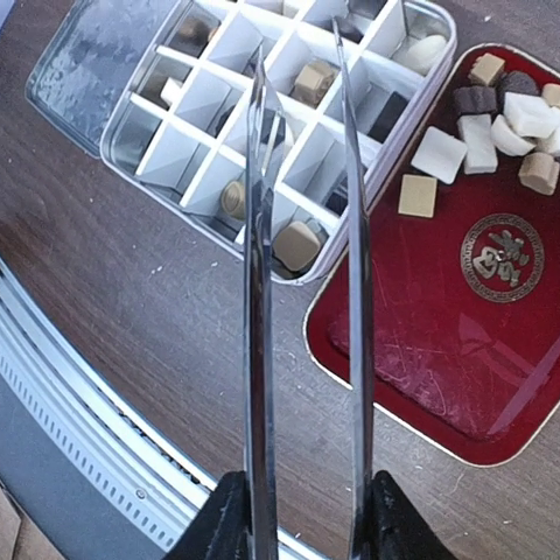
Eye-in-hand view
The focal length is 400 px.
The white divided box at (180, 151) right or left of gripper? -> left
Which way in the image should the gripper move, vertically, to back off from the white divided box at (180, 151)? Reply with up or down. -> down
